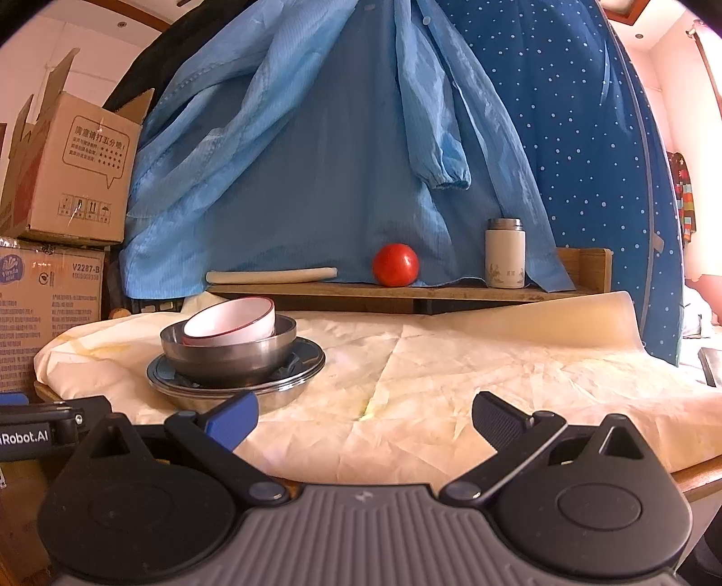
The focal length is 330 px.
**Question:** Taking x as the pixel column, increasing rightward, which object would argmax over x return: the red tomato at (396, 265) or the white flask?
**Answer:** The white flask

**Question:** Seen from the reverse side of a transparent slide of this photo, which side of the white flask is the red tomato at (396, 265) on: right or left?
**Answer:** Right

